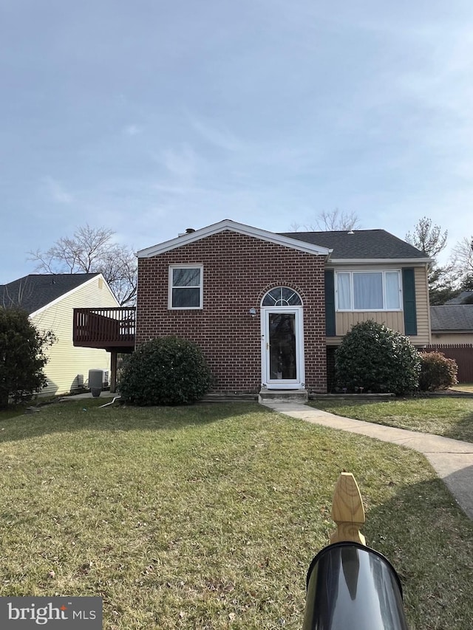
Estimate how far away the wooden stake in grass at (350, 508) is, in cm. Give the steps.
Edges: (349, 473), (347, 541)
Actual size ≈ 22.6 cm
Size in the image = √((349 − 347)² + (541 − 473)²) = 68 px
Focal length ≈ 410 px
Distance = focal length × actual size / size in the image = 410 × 22.6 / 68 = 136.3 cm
